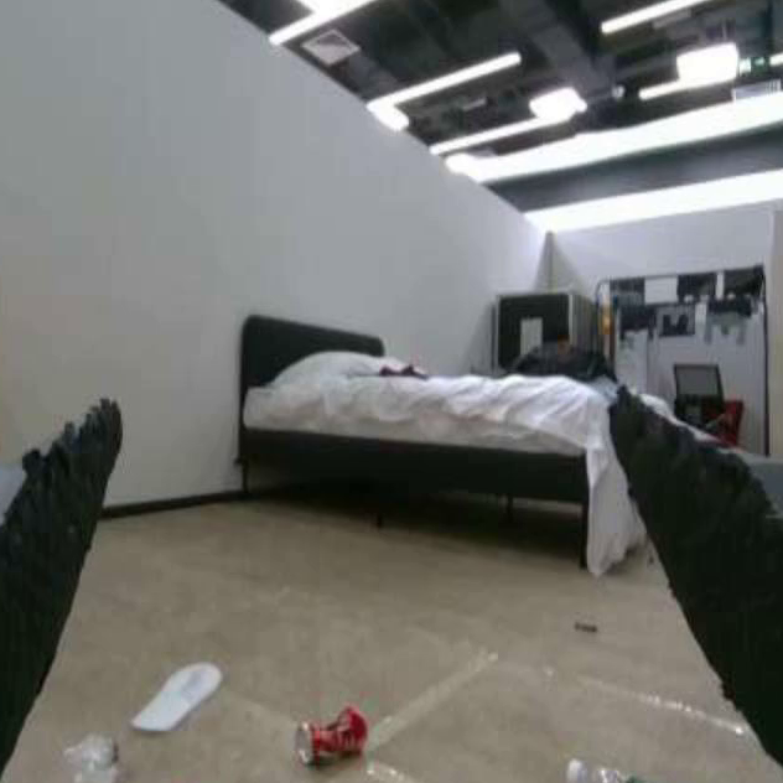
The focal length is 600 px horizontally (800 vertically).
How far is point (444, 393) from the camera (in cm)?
271.4
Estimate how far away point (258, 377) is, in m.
3.511
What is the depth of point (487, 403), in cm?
256.6
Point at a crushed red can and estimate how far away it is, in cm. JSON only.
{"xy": [332, 735], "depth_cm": 102.0}
